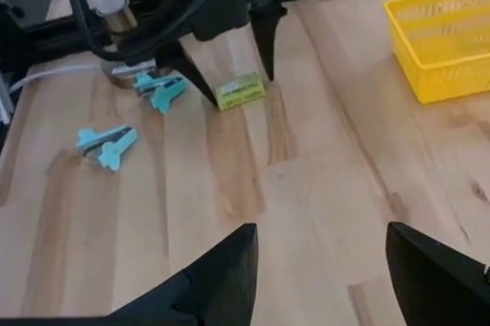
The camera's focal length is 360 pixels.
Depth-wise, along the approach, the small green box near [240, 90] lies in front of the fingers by 299 millimeters.
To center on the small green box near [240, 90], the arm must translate left.
